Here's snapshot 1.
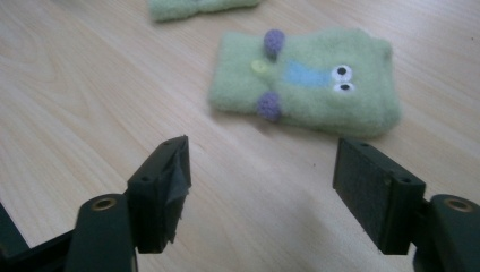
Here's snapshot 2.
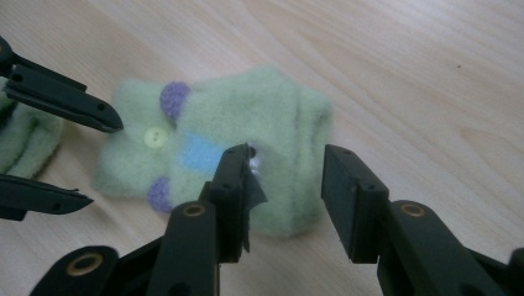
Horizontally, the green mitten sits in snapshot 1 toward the right.
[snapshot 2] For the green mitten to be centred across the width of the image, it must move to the right.
